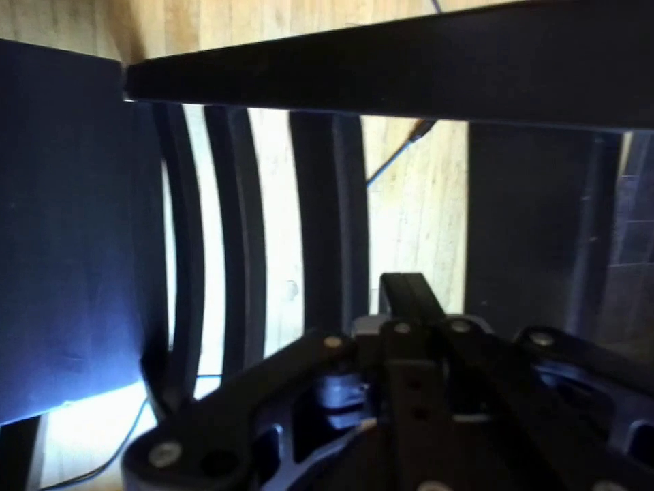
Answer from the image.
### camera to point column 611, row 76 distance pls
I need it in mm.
It's about 136 mm away.

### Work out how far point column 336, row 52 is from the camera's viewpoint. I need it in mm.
I'd estimate 233 mm.

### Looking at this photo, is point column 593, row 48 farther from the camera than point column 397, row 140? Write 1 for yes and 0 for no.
0

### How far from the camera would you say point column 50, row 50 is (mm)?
Around 536 mm.

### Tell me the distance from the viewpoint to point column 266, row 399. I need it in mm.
The camera is 98 mm from point column 266, row 399.

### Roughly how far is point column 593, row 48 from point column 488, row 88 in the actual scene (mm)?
Looks like 35 mm.

